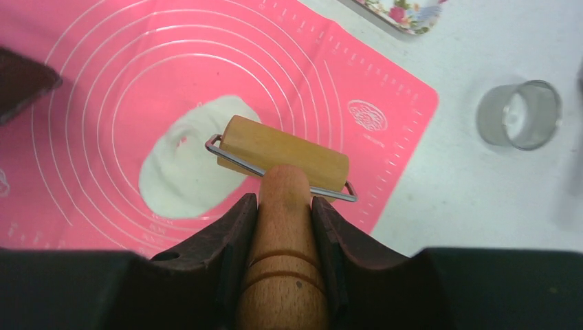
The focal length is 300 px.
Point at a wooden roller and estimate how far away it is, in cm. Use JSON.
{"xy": [264, 146], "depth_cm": 21.3}
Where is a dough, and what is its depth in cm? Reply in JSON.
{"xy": [187, 185], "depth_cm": 26.7}
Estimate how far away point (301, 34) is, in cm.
26.8
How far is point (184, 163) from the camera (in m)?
0.264
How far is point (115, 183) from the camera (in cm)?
25.8
